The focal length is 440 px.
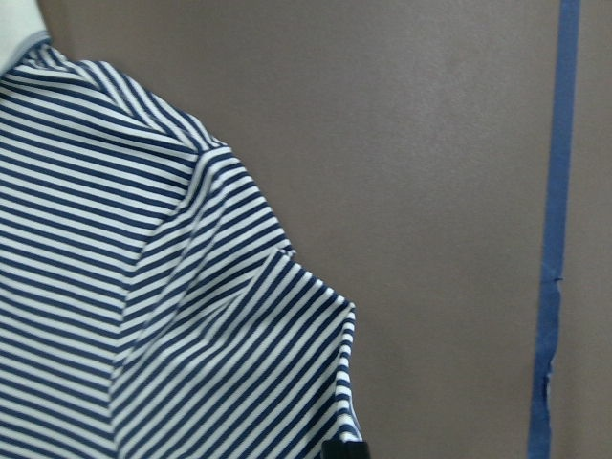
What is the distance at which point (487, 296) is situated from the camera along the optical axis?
210mm

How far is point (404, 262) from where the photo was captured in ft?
0.704

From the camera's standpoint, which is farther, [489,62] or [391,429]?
[489,62]

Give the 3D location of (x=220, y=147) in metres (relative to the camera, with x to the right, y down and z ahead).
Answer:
(-0.042, -0.039, 0.216)

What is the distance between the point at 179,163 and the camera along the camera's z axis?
0.216 m

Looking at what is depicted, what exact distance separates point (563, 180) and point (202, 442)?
0.693 feet

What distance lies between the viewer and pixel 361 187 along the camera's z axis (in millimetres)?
221

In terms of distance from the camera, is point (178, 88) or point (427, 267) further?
point (178, 88)

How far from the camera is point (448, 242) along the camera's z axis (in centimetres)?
21.5

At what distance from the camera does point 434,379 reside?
20.6cm

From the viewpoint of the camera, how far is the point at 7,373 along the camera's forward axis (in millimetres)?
207

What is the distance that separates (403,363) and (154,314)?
0.119m

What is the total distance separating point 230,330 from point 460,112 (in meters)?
0.156

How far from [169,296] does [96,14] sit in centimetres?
16.3

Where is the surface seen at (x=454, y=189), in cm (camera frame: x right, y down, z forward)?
(7.3, -1.9, 21.9)

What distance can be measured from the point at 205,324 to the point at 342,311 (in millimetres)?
65

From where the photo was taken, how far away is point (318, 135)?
0.743 ft

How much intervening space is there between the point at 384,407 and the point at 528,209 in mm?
117

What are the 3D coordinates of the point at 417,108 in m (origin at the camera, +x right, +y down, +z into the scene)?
(0.056, -0.061, 0.226)

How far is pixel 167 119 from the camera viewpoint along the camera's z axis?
221mm

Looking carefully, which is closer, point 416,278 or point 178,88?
point 416,278
